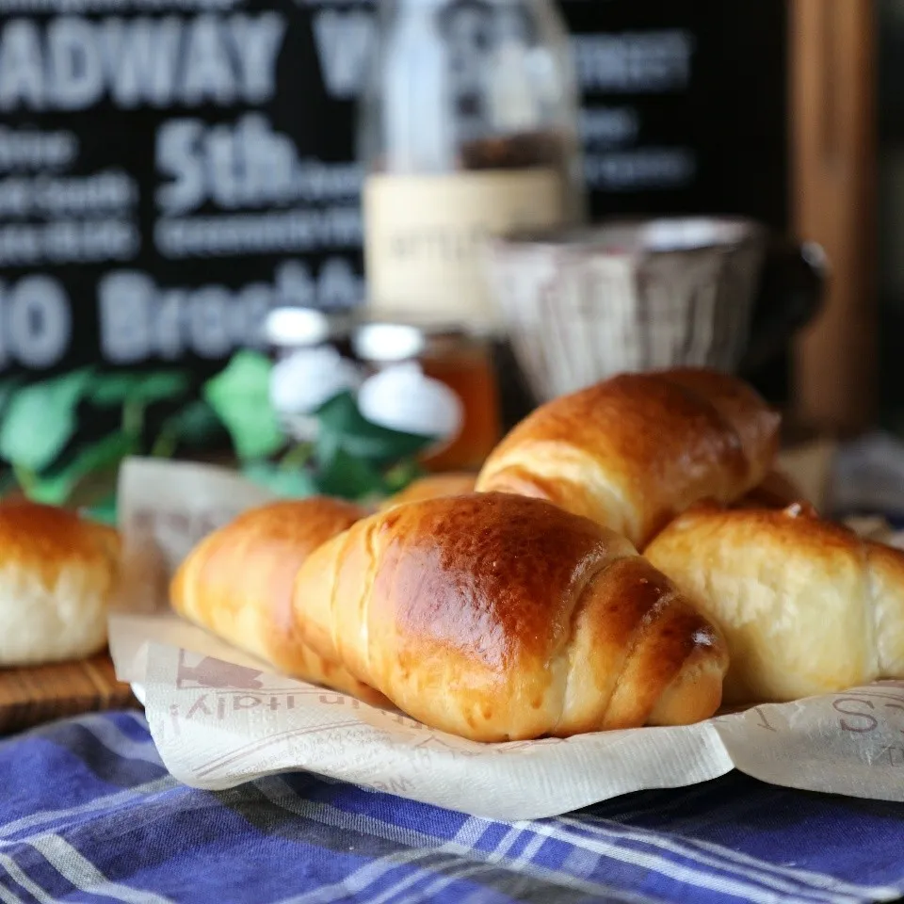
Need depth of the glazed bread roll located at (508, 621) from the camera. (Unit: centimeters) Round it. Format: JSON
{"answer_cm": 47}
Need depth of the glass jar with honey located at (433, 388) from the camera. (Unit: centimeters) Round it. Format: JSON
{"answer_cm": 68}
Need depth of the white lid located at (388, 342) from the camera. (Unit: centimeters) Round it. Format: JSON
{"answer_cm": 70}
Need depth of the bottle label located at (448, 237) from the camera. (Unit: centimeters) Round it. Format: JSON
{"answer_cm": 80}
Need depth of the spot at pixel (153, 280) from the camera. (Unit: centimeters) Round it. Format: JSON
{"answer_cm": 92}
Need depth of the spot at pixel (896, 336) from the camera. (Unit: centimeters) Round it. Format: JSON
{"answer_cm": 100}
